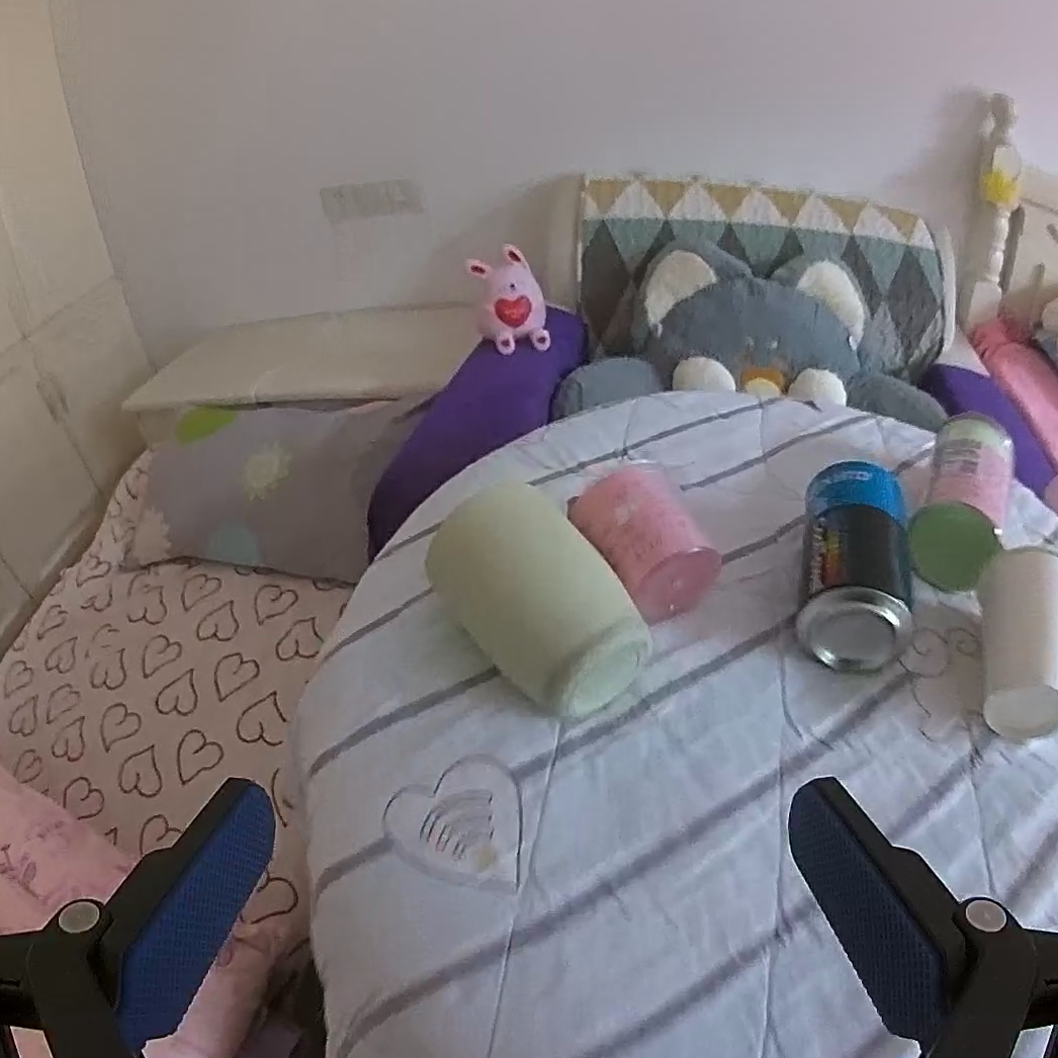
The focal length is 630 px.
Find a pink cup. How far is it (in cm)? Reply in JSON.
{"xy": [628, 516], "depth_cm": 31.9}
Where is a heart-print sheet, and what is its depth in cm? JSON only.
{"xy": [578, 954], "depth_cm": 22.2}
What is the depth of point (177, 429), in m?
1.15
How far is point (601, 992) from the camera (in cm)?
21.0
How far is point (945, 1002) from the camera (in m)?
0.05
